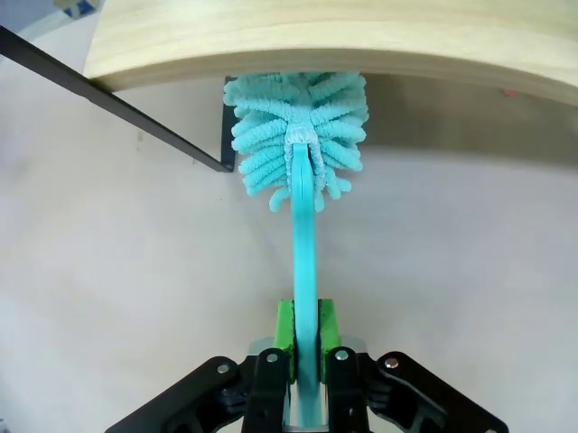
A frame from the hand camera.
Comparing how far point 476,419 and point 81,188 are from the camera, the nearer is point 476,419.
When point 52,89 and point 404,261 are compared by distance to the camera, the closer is point 404,261.
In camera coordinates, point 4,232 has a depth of 293 millimetres.
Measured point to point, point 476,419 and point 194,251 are 229 millimetres apart.
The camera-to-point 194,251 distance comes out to 256 millimetres.
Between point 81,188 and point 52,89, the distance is 143 millimetres.
